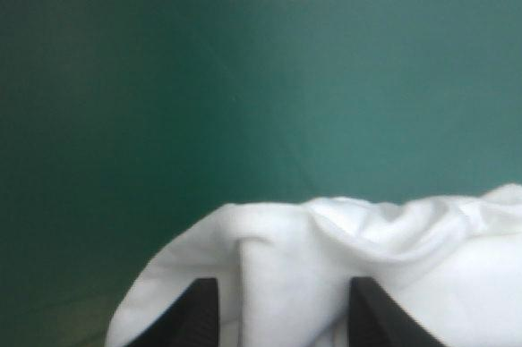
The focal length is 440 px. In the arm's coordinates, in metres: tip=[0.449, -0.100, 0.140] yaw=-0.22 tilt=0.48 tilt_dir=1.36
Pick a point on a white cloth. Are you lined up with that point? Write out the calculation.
White cloth: at (478, 267)
Spot straight below the gripper: (288, 305)
Gap right in the picture ≈ 0.061 m
Gap up in the picture ≈ 0.008 m
Picture right, in the arm's axes = (cos(yaw), sin(yaw)) = (cos(-0.22), sin(-0.22)) = (0.976, -0.218)
Picture up, in the arm's axes = (-sin(yaw), cos(yaw)) = (0.218, 0.976)
Move = gap right × picture right + gap up × picture up = 0.061 × (0.976, -0.218) + 0.008 × (0.218, 0.976) = (0.061, -0.005) m
New position = tip + move = (0.449, -0.100) + (0.061, -0.005) = (0.510, -0.105) m
Distance to move = √(0.061² + (-0.005)²) = 0.061 m
Lined up (within 0.02 m)? 0.061 ≥ 0.02, so no
